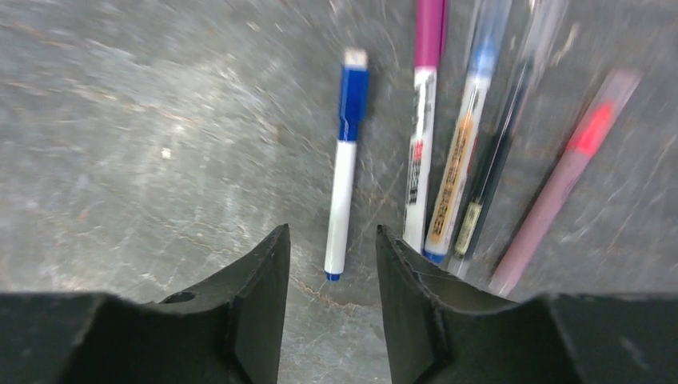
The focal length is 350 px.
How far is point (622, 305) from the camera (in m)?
0.03
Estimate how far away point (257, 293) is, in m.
0.09
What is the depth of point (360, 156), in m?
0.17
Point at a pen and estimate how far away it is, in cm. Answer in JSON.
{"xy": [356, 75], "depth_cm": 15.1}
